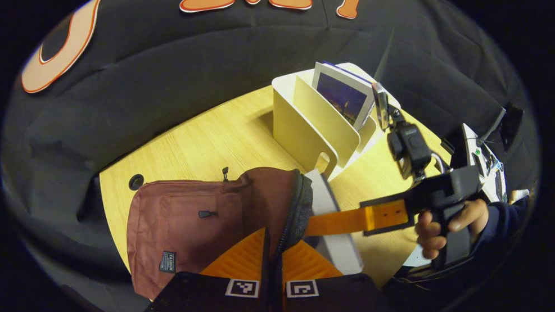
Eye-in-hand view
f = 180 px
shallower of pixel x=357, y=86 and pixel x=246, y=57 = pixel x=357, y=86
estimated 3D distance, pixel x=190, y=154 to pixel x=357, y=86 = 47.1 cm
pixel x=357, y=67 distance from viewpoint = 51.2 cm
